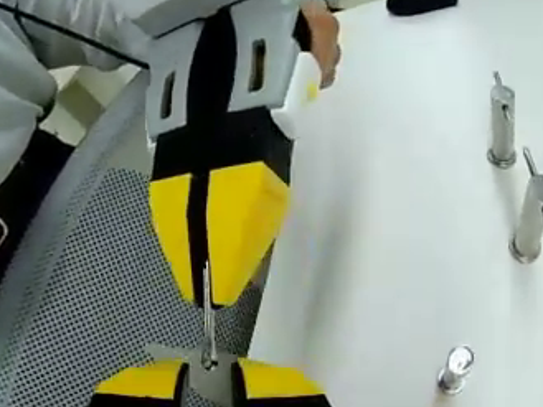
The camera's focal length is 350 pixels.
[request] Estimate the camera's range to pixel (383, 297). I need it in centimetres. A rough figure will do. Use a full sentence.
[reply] Along the camera's viewing axis, pixel (383, 297) is 23 cm out.
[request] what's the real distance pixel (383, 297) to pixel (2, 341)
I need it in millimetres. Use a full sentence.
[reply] The actual distance between pixel (383, 297) and pixel (2, 341) is close to 260 mm.
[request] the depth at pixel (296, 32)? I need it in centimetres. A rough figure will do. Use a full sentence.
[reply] The camera sees pixel (296, 32) at a depth of 13 cm.
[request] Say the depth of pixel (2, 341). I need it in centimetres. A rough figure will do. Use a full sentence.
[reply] In this image, the depth of pixel (2, 341) is roughly 16 cm.
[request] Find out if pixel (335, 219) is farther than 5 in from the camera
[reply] yes
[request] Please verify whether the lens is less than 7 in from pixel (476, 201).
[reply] no
